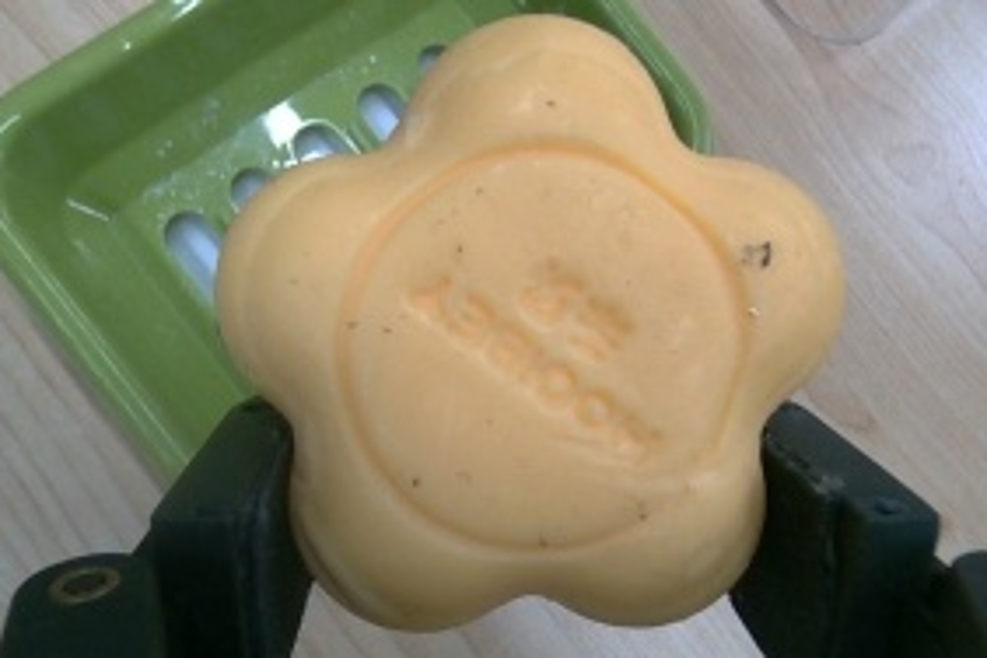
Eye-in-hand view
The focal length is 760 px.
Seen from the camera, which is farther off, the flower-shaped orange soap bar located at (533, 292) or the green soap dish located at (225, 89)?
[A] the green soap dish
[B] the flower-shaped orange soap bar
A

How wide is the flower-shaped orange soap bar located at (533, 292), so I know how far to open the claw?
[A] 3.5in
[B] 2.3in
B

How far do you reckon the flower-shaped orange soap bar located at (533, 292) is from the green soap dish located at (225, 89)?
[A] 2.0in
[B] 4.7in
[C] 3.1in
B

